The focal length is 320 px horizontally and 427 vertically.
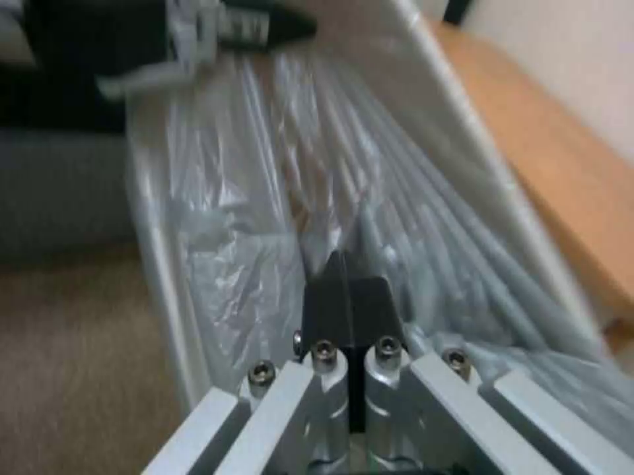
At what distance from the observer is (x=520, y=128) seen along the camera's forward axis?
1.029ft

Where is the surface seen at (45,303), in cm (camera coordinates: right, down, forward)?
(-42.8, 7.7, 50.1)

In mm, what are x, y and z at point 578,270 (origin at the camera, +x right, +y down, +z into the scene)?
(186, 17, 224)

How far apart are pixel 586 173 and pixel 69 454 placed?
65.5 cm

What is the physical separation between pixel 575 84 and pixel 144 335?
2.482 feet

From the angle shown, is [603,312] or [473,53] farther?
[473,53]

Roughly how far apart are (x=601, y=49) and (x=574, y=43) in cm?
3.8

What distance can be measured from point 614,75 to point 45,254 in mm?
899

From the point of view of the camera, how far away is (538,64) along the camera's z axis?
0.537 m

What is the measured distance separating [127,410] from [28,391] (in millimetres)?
126

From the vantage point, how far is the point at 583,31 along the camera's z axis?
0.486 metres

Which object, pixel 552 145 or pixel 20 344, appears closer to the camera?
pixel 552 145

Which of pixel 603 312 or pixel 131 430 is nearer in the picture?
pixel 603 312

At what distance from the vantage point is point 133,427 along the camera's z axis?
45.7cm

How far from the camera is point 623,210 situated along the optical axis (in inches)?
11.48

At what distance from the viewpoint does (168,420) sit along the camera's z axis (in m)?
0.478

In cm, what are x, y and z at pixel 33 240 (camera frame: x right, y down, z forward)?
(-44.1, 0.3, 49.5)

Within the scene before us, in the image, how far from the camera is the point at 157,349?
524 millimetres

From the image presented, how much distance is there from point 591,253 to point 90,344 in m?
0.616

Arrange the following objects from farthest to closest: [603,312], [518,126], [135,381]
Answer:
[135,381], [518,126], [603,312]

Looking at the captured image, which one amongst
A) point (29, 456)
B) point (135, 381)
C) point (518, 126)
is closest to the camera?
point (518, 126)

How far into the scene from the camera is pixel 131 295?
555 mm

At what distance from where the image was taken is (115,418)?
455 millimetres
